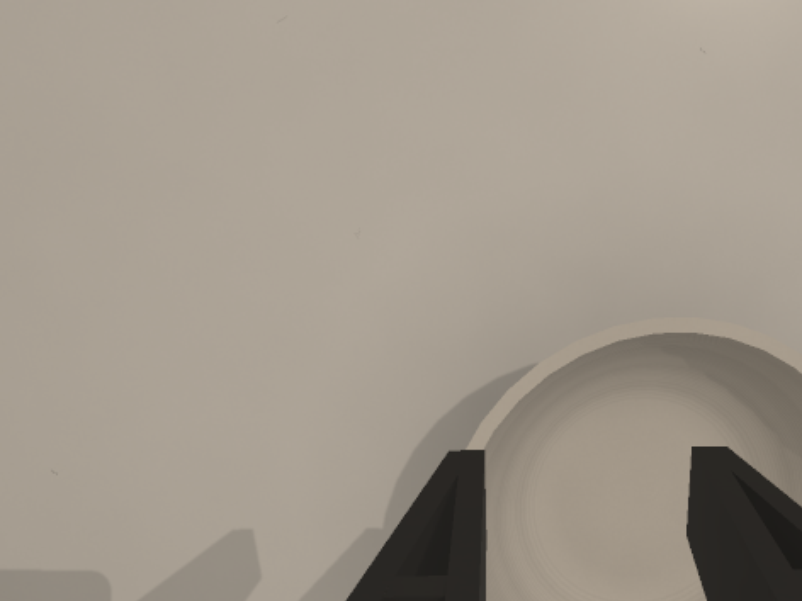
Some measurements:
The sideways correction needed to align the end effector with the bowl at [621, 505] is 1.7 cm right.
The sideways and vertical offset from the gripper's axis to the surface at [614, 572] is 1.6 cm right and 6.8 cm down.
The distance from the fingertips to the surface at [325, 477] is 10.4 cm.
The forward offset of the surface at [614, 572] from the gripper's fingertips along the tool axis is 7.9 cm.
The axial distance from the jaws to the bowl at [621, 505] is 8.2 cm.
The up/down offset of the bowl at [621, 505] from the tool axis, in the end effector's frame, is 5.2 cm down.
